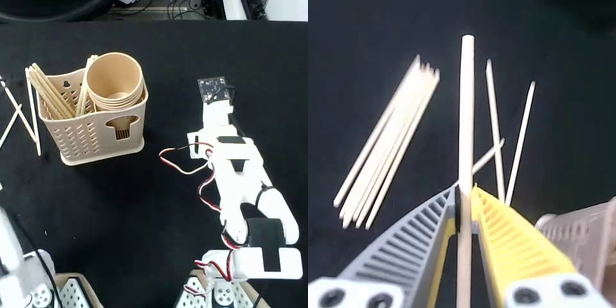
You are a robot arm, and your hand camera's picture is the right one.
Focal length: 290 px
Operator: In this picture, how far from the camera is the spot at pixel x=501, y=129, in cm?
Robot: about 34.9 cm
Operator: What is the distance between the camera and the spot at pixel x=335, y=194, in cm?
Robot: about 32.2 cm
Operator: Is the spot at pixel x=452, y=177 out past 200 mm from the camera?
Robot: yes
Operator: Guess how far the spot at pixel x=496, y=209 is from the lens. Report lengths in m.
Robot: about 0.119 m
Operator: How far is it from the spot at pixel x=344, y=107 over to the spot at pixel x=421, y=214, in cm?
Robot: about 27.6 cm
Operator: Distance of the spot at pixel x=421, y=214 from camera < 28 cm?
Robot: yes
